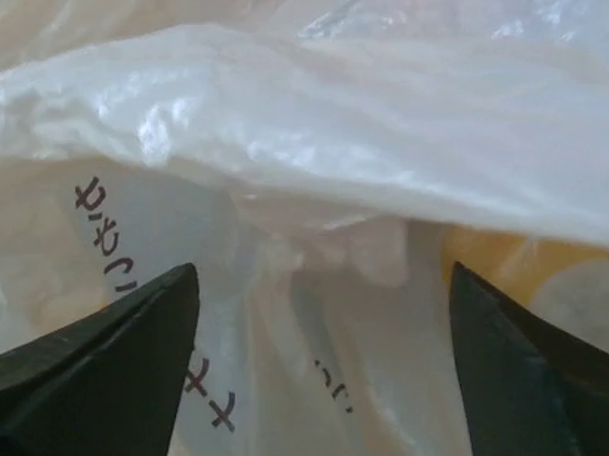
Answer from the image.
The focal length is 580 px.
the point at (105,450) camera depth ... 10 cm
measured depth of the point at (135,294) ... 12 cm
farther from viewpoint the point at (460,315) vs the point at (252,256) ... The point at (252,256)
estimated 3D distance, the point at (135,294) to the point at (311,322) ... 7 cm
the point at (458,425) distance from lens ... 16 cm
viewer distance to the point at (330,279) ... 18 cm
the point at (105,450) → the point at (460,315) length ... 8 cm
